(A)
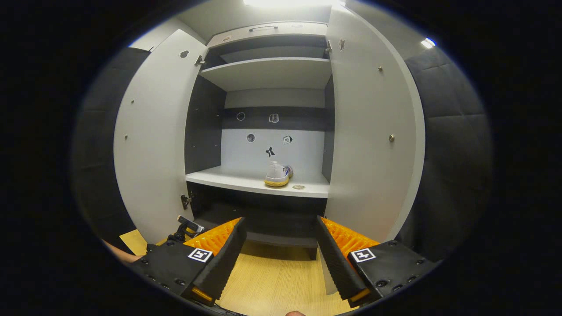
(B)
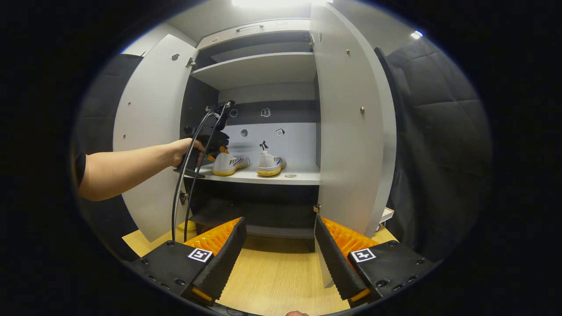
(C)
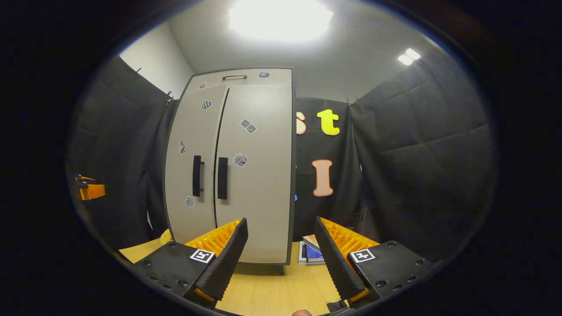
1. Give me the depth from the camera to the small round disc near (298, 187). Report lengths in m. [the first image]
roughly 0.409 m
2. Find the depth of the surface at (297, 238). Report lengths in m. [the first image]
roughly 0.384 m
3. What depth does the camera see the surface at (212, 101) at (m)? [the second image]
roughly 0.576 m
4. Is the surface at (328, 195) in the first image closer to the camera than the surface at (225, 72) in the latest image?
yes
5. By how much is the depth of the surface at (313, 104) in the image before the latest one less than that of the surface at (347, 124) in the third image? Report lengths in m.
0.591 m
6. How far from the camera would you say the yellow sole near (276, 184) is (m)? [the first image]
roughly 0.395 m
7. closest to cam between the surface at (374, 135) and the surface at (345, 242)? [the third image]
the surface at (345, 242)
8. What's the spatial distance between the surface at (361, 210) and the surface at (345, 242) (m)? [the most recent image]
roughly 1.149 m
